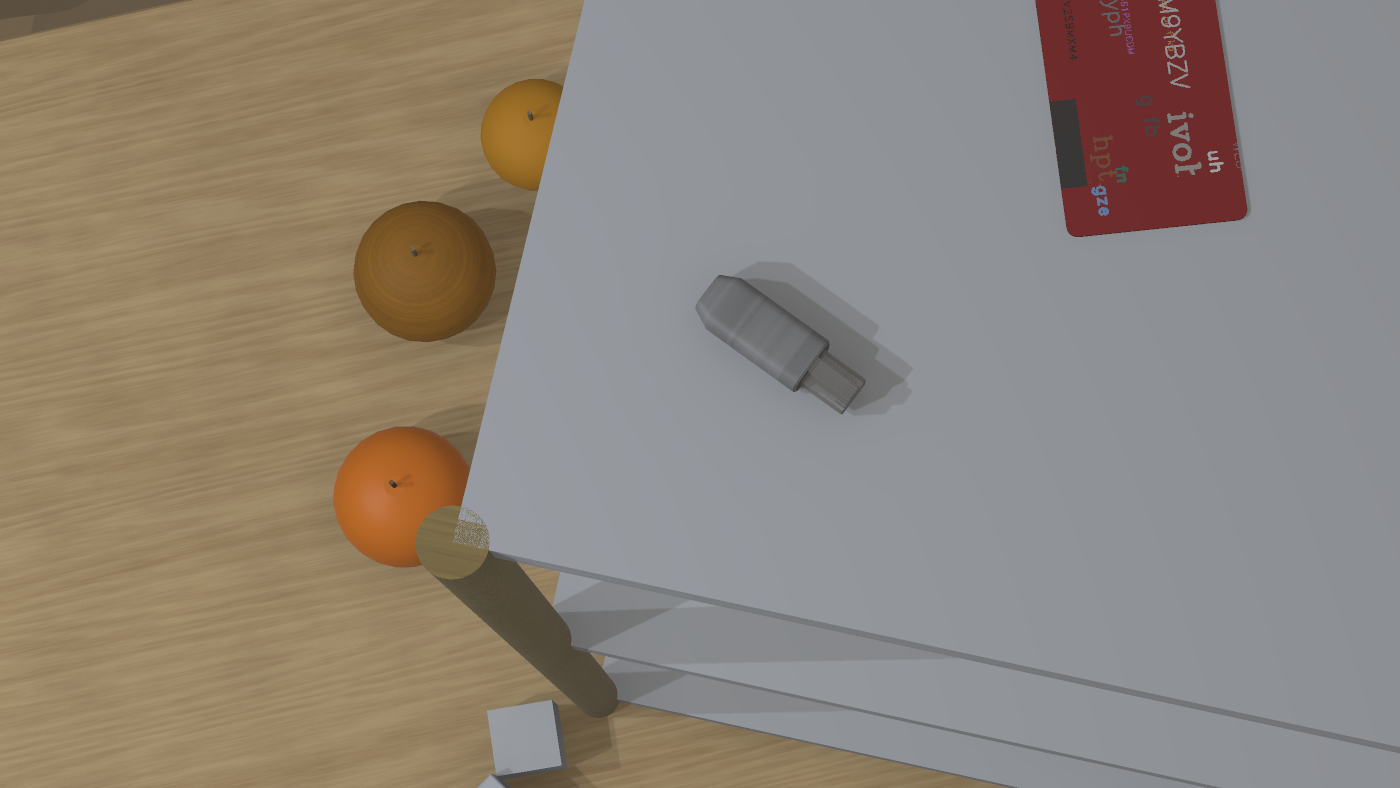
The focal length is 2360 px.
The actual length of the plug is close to 0.054 metres.
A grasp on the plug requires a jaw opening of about 0.018 metres.
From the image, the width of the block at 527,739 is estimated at 0.036 metres.
